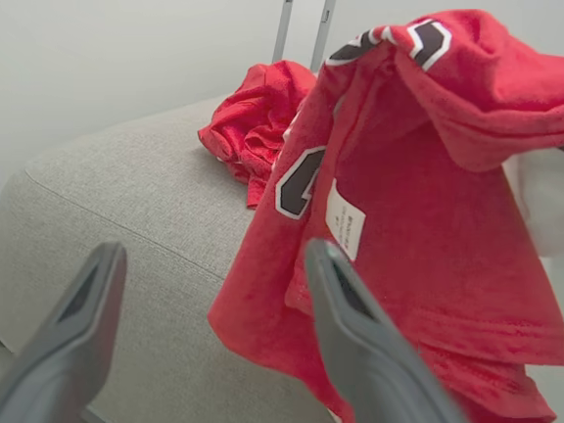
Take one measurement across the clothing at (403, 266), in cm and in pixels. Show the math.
Physical span ≈ 14.9 cm
Edges: (257, 212), (563, 325)
Span in the image = sqrt((563 - 257)^2 + (325 - 212)^2) = 326 px
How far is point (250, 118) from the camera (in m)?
0.471
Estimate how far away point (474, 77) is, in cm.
15.4
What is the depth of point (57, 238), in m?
0.465
